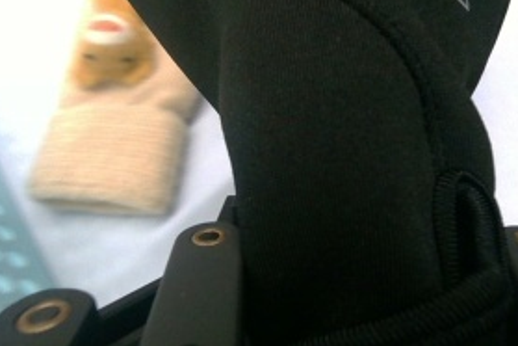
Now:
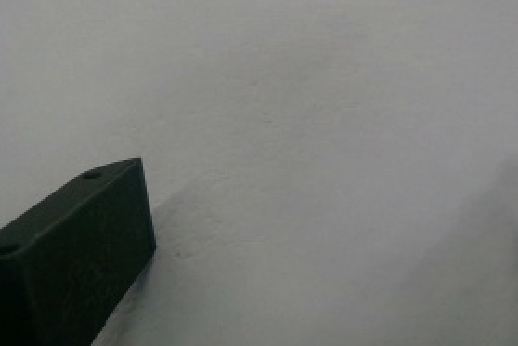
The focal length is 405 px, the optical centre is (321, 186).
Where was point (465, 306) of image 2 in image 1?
out of view
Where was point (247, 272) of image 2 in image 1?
out of view
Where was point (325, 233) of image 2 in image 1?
out of view
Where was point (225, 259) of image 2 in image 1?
out of view
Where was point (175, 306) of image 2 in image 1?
out of view
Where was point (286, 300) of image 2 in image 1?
out of view
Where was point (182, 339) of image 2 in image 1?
out of view
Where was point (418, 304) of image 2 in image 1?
out of view
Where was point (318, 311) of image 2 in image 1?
out of view
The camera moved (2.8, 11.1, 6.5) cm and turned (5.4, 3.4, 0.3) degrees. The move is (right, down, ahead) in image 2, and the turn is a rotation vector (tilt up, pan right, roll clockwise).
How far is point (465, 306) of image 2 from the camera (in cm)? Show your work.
Same point in image 1: out of view, so can't triangulate
Depth by eye ≈ 9.3 cm
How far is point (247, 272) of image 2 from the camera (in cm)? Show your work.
Same point in image 1: out of view, so can't triangulate
Depth by eye ≈ 9.5 cm
